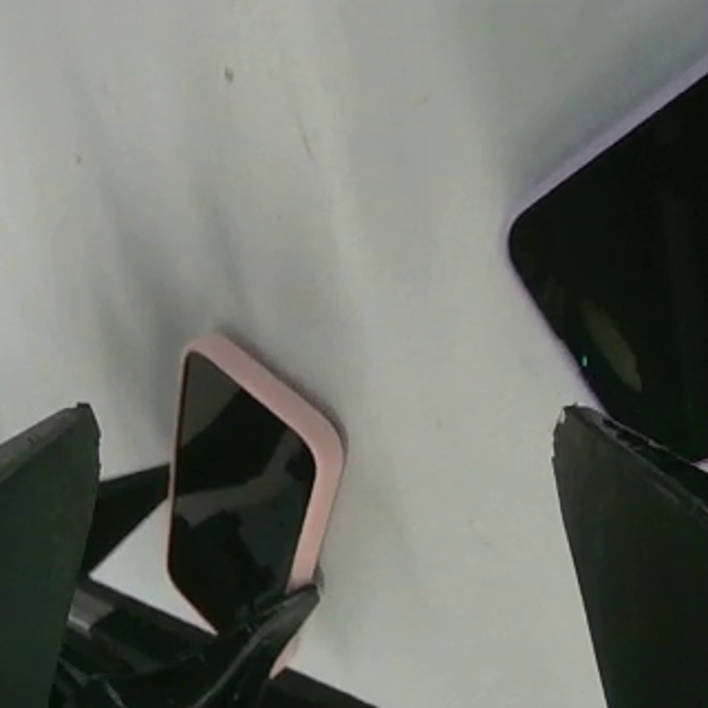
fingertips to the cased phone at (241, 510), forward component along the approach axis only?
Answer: About 7.6 cm.
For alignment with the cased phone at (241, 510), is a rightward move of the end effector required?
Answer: Nope.
